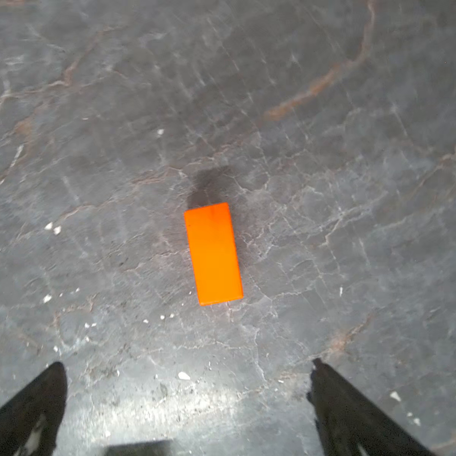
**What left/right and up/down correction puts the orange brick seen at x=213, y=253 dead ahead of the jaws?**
Right by 1 cm, up by 0 cm.

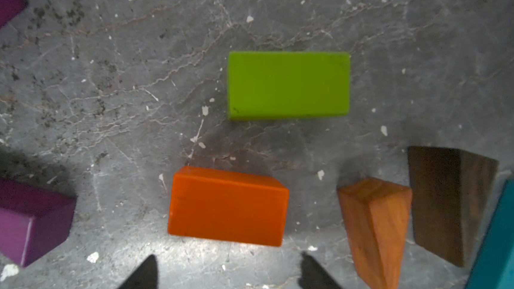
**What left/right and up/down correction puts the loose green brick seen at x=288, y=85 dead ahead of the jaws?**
Right by 3 cm, up by 7 cm.

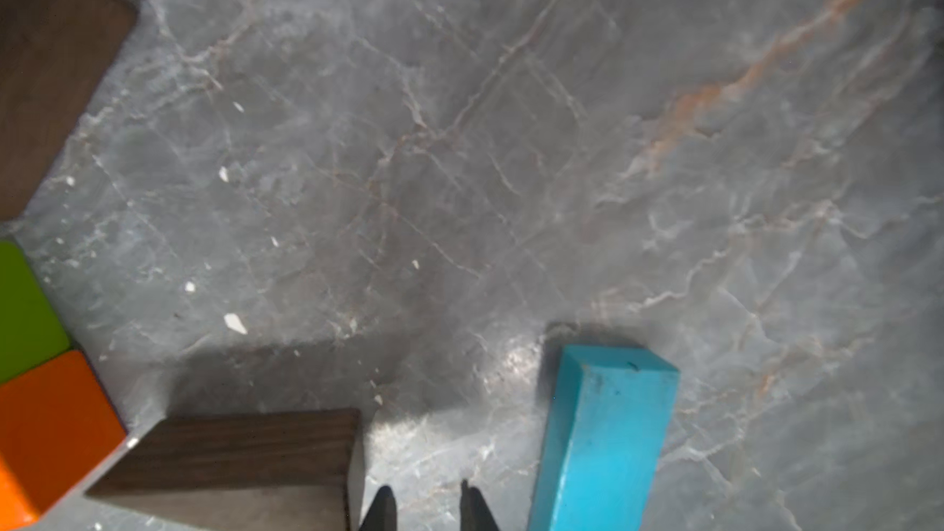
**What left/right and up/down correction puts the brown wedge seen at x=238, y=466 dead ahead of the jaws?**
Left by 5 cm, up by 1 cm.

